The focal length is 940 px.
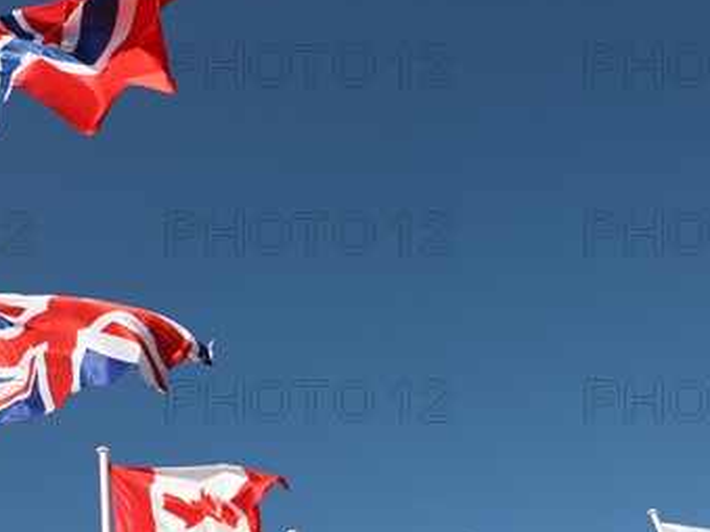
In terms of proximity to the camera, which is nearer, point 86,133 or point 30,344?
point 86,133

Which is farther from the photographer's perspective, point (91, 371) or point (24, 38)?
point (91, 371)

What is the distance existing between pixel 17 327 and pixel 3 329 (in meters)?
0.20

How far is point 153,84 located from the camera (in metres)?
10.2

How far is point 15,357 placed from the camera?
39.7ft

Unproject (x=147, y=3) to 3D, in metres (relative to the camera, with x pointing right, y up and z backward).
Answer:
(-2.26, 2.86, -10.33)

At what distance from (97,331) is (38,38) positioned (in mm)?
3888

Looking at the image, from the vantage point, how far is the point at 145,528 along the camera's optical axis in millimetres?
15539

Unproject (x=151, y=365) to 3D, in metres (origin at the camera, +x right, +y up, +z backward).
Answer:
(-2.68, -1.32, -12.40)

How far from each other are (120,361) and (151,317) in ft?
2.95

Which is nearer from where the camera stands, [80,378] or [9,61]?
[9,61]

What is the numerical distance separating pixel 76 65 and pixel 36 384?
4.26 m

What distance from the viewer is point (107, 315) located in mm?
12372

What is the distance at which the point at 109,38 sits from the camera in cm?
1025

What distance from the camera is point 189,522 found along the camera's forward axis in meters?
15.9

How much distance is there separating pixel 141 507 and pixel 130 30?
28.3 feet

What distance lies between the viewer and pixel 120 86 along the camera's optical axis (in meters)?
10.1

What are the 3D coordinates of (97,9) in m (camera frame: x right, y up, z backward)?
(-2.77, 2.76, -10.20)

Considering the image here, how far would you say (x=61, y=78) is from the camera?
9.82 metres

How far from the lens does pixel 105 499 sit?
14.9 metres

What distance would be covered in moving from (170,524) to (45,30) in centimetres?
876
